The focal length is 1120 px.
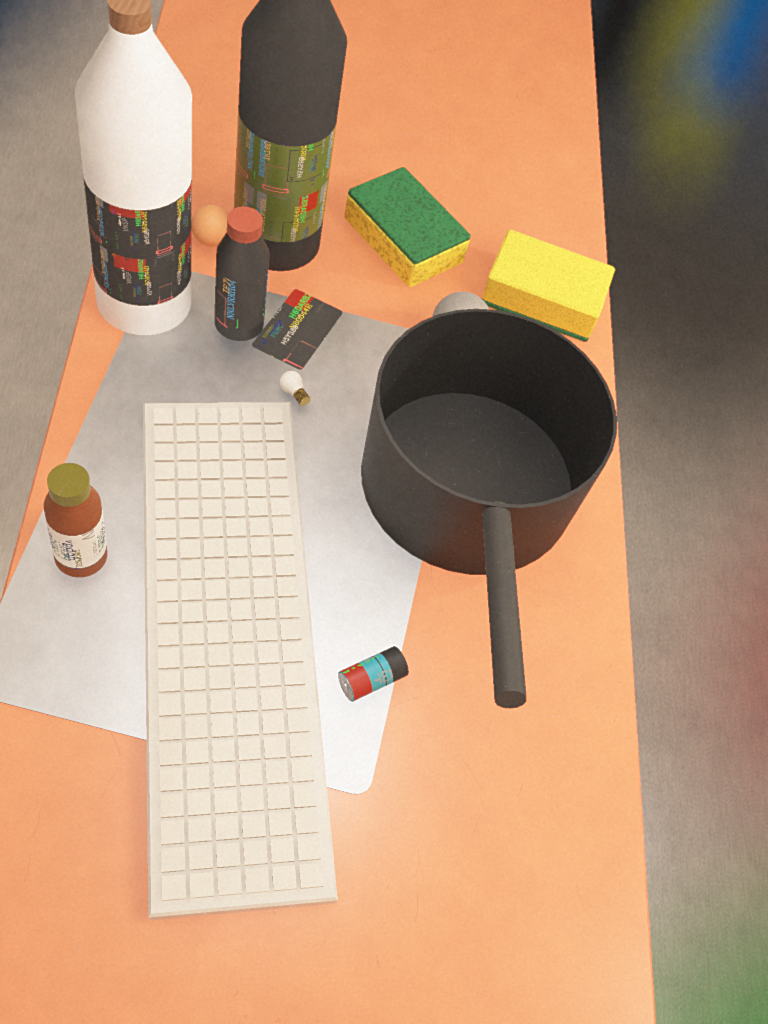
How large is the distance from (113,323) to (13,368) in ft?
2.984

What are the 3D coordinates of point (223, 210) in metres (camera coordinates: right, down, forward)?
(-0.156, -0.293, 1.085)

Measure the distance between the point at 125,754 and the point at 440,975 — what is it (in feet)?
0.907

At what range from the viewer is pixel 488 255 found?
1.155m

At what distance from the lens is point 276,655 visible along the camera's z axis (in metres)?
0.868

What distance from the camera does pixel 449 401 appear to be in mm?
1041

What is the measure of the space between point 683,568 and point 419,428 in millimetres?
964

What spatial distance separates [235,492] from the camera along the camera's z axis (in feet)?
3.084

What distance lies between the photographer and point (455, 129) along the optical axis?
4.103 feet

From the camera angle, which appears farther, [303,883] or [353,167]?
[353,167]

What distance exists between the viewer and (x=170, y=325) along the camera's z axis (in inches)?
40.82

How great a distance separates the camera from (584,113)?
1.299m

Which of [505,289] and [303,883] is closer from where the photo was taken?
[303,883]

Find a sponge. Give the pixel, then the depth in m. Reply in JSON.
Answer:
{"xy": [406, 226], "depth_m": 1.105}

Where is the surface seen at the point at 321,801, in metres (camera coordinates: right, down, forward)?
(-0.046, 0.212, 0.817)

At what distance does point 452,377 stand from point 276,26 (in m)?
0.331

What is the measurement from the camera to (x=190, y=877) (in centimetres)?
77.3

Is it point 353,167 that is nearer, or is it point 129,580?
point 129,580
